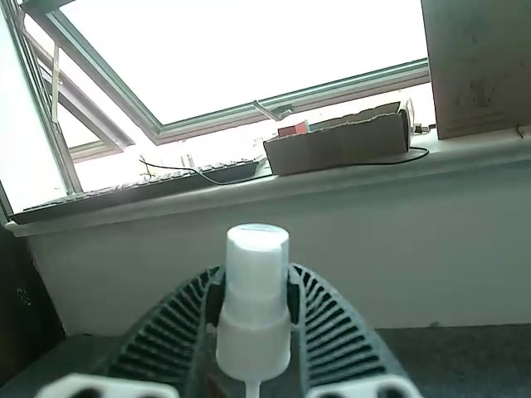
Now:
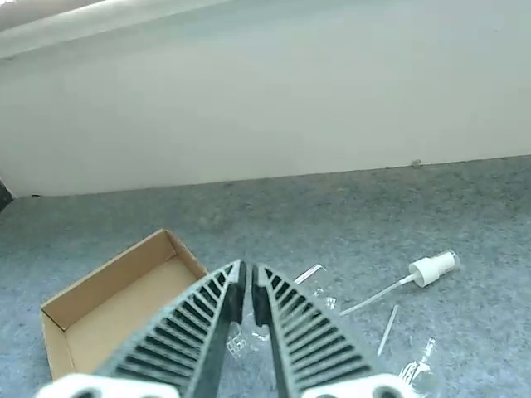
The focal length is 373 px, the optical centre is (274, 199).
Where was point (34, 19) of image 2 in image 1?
[133, 199]
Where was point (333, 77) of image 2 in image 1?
[357, 249]
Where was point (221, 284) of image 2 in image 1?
on the gripper
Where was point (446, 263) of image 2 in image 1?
out of view
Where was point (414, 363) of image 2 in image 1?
out of view
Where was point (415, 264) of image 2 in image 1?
out of view
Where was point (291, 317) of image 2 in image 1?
on the gripper
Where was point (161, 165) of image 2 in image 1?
hidden
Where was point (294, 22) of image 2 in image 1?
[326, 209]
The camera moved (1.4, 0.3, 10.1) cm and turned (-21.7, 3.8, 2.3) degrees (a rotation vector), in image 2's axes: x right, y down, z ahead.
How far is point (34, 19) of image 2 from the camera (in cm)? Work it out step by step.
Same point in image 1: (133, 199)
Lens distortion: small
With the camera's turn undone = (133, 199) rotated by (21.7, -3.8, -2.3) degrees = (89, 55)
Parallax in x = 89 − 34 = 55 px
Pixels from centre = 89 − 274 = -185 px
Depth = (focal length × move right − pixels from centre × move ahead) ÷ parallax = (373 × 1.4 − (-185) × 10.1) ÷ 55 = (522.2 − (-1868.5)) ÷ 55 = 2390.7 ÷ 55 = 43.5 cm
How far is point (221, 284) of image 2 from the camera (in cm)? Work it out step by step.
Same point in image 1: it moves with the camera, so can't triangulate
Depth ≈ 12.0 cm
